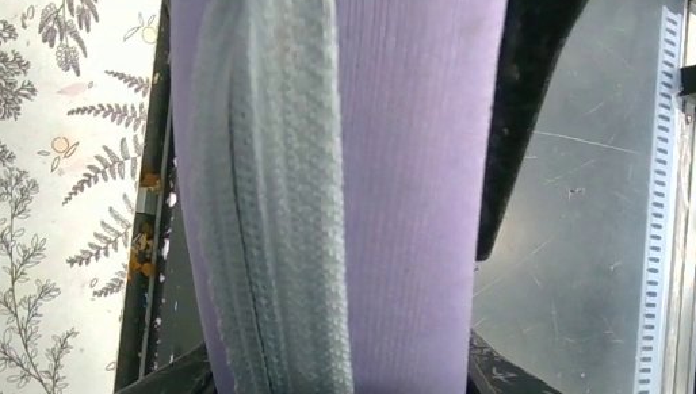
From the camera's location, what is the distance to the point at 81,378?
27.8 centimetres

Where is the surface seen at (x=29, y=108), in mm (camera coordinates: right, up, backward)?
(-148, 40, -275)

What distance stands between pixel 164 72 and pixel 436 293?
27.8 cm

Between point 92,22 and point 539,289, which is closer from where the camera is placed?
point 92,22

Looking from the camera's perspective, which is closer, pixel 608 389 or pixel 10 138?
pixel 10 138

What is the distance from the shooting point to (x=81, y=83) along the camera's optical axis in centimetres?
28.9

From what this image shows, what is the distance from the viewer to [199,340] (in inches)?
12.27

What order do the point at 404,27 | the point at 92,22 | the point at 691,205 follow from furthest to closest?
the point at 691,205 → the point at 92,22 → the point at 404,27

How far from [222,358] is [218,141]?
2.7 cm

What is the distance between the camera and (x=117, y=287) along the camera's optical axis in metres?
0.291

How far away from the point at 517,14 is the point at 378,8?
0.126 ft

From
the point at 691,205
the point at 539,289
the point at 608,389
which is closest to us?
the point at 539,289

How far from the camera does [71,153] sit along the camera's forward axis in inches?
11.16

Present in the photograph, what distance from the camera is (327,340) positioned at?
64mm

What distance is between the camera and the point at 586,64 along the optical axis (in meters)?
0.519

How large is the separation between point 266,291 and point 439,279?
0.064ft

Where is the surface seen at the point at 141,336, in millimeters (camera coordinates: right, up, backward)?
(-106, -72, -296)

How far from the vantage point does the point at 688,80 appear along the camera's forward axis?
60.6 cm

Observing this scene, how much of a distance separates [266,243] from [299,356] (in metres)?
0.014

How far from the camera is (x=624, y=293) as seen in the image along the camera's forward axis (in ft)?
1.774

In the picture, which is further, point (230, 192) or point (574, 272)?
point (574, 272)

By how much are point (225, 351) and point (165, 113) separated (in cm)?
26.5

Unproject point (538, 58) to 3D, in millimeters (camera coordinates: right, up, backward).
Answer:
(29, 21, -89)
